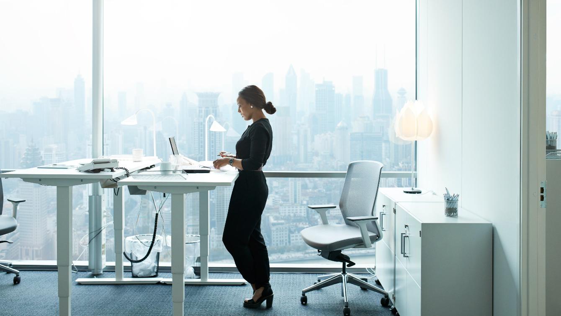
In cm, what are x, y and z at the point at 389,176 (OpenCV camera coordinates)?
(104, 18, 414)

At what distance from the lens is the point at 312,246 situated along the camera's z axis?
3.29 metres

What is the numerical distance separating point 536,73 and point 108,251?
3870 millimetres

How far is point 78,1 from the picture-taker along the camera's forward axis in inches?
164

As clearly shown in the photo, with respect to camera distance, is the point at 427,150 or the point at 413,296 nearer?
the point at 413,296

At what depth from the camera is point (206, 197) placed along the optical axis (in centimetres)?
394

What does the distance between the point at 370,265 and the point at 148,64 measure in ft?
9.50

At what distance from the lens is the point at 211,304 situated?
3408 millimetres

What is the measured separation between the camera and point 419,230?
2.59 m

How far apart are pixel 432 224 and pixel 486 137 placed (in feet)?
2.04

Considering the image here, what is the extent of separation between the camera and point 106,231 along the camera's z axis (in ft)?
13.8

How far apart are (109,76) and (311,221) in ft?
7.91

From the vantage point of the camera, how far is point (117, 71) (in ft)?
13.7

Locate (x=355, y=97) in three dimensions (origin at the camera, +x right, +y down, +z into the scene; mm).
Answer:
(721, -580, 4172)

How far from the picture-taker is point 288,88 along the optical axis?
418 centimetres

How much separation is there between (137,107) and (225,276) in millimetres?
1829

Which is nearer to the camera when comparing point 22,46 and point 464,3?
point 464,3

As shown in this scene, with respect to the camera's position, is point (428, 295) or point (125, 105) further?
point (125, 105)

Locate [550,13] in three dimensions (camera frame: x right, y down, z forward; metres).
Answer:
(1.68, -0.90, 2.69)

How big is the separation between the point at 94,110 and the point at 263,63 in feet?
5.47

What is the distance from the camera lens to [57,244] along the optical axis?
2855mm
